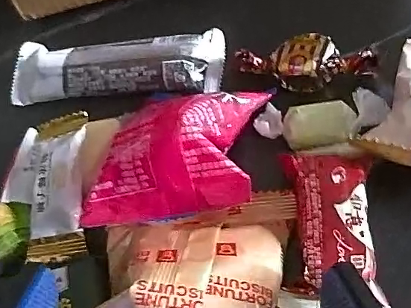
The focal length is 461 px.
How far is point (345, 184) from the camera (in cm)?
13.7
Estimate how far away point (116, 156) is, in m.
0.151
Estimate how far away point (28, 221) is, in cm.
17.4
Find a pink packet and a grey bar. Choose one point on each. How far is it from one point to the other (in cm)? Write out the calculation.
Pink packet: pixel (175, 167), depth ≈ 14.2 cm
Grey bar: pixel (123, 74), depth ≈ 20.1 cm
Difference across the image ≈ 4.6 cm
Depth difference = 20.1 − 14.2 = 5.9 cm
Total distance = √(difference across the image² + depth difference²) = √(4.6² + 5.9²) = 7.5 cm
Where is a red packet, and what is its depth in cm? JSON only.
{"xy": [336, 219], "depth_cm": 13.2}
